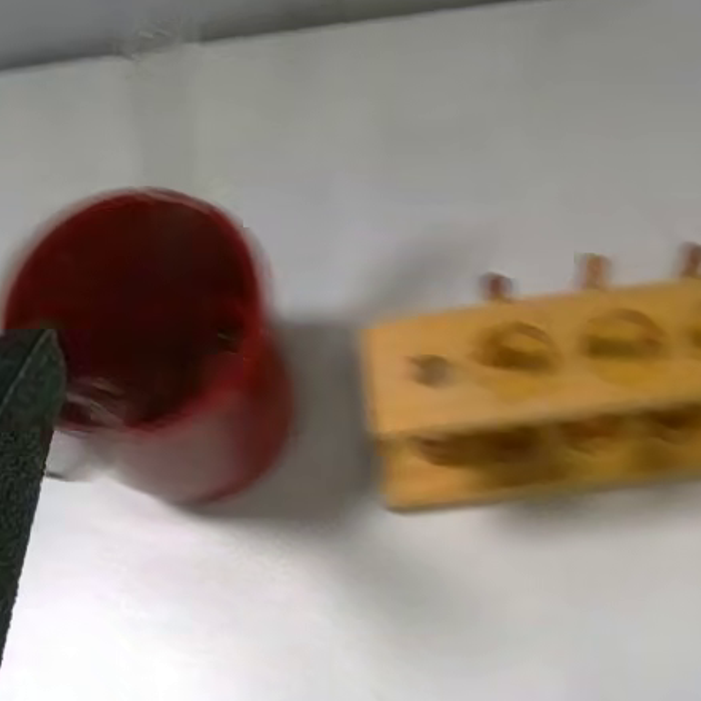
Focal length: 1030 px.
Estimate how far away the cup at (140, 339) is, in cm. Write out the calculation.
Physical size ≈ 10.6 cm
Edge pixels: (94, 199), (195, 503)
Size in the image = √((195 − 94)² + (503 − 199)²) = 320 px
Distance from the camera = focal length × physical size / size in the image = 1030 × 10.6 / 320 = 34.1 cm
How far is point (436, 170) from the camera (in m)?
0.412
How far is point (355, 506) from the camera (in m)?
0.364
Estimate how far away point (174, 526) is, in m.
0.368
